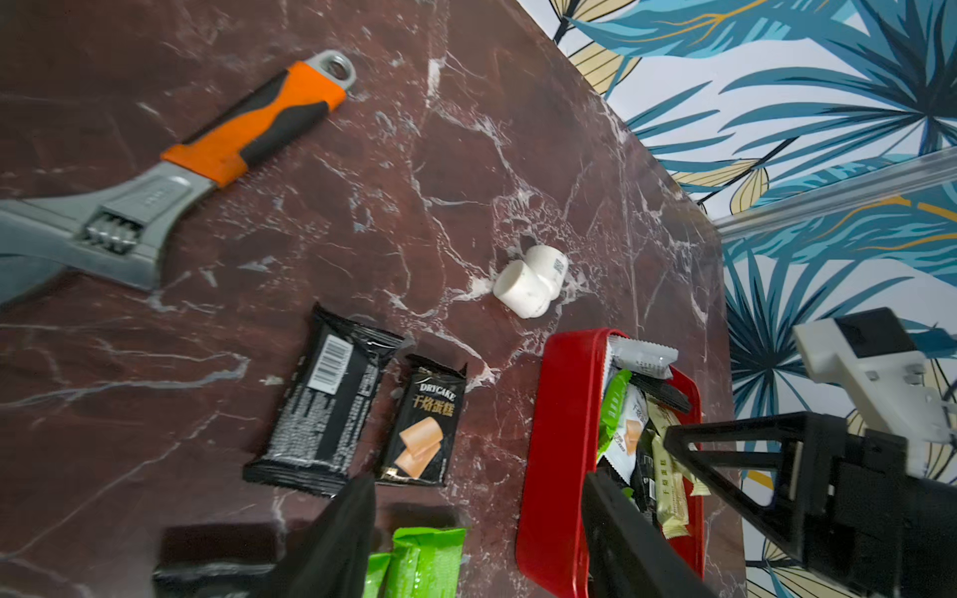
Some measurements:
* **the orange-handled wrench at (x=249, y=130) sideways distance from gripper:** 12 cm left
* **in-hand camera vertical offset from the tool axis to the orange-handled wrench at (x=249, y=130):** 8 cm up
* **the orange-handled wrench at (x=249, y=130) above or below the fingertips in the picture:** above
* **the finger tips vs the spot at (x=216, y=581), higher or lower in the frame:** higher
